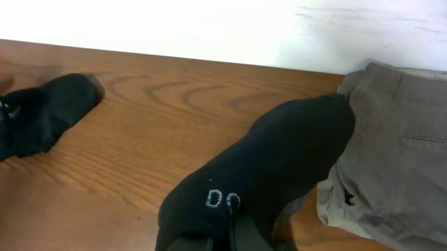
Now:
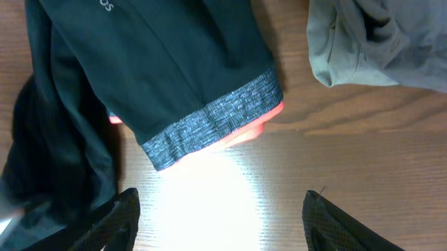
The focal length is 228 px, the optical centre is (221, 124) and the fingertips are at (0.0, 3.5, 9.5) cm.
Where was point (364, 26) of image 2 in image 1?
[344, 195]
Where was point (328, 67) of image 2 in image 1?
[327, 213]
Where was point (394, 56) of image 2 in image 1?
[361, 216]
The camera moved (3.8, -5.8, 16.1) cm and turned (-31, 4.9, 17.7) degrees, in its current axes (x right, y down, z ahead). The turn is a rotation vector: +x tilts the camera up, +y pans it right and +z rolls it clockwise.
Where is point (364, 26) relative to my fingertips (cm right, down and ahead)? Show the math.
Match in image 1: (344, 195)
Lens distortion: small
Corrected for the turn = (344, 195) rotated by (31, -4.9, -17.7) degrees = (319, 32)
Disparity in x = 319 − 364 = -45 px
Pixels from centre = 319 − 221 = 98 px
Depth = (focal length × move right − pixels from centre × move ahead) / disparity = (228 × 3.8 − 98 × 16.1) / (-45) = (866.4 − 1577.8) / (-45) = -711.4 / (-45) = 15.8 cm
Right of the camera = (x − centre x) × depth / focal length = (364 − 221) × 15.8 / 228 = 9.9 cm
Down from the camera = (y − centre y) × depth / focal length = (26 − 124) × 15.8 / 228 = -6.8 cm
Offset = (right, down, depth) − fingertips = (9.9, -6.8, 15.8) − (0.0, 3.5, 9.5) = (9.9, -10.3, 6.3) cm
Between the fingers? no
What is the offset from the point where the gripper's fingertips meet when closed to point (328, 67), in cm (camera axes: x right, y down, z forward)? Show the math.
Match in image 1: (327, 213)
Lens distortion: small
Corrected for the turn = (327, 213) rotated by (31, -4.9, -17.7) degrees = (304, 55)
Disparity in x = 304 − 328 = -24 px
Pixels from centre = 304 − 221 = 83 px
Depth = (focal length × move right − pixels from centre × move ahead) / disparity = (228 × 3.8 − 83 × 16.1) / (-24) = (866.4 − 1336.3) / (-24) = -469.9 / (-24) = 19.6 cm
Right of the camera = (x − centre x) × depth / focal length = (328 − 221) × 19.6 / 228 = 9.2 cm
Down from the camera = (y − centre y) × depth / focal length = (67 − 124) × 19.6 / 228 = -4.9 cm
Offset = (right, down, depth) − fingertips = (9.2, -4.9, 19.6) − (0.0, 3.5, 9.5) = (9.2, -8.4, 10.1) cm
Between the fingers? no
